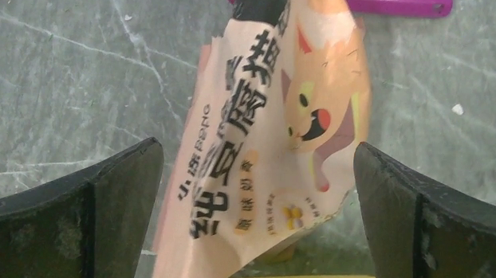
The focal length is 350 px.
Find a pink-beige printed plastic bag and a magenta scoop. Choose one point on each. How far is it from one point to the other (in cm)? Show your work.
Pink-beige printed plastic bag: at (261, 181), depth ≈ 21.3 cm
Magenta scoop: at (403, 2), depth ≈ 34.1 cm
Difference across the image ≈ 20.3 cm
Depth difference = 34.1 − 21.3 = 12.8 cm
Straight-line distance = √(difference across the image² + depth difference²) = √(20.3² + 12.8²) = 24.0 cm
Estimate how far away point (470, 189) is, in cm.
30.8
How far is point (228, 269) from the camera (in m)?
0.197
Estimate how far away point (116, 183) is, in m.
0.105
